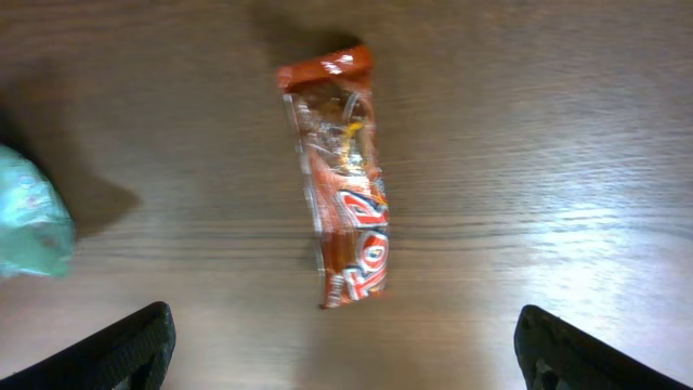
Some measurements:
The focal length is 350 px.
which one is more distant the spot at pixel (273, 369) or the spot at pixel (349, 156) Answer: spot at pixel (273, 369)
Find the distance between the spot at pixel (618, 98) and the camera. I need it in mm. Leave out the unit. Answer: 175
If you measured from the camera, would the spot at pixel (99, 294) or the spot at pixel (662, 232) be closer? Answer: spot at pixel (662, 232)
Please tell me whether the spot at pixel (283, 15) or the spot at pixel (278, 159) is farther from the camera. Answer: spot at pixel (278, 159)
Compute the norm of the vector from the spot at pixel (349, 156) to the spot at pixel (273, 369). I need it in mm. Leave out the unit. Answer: 265
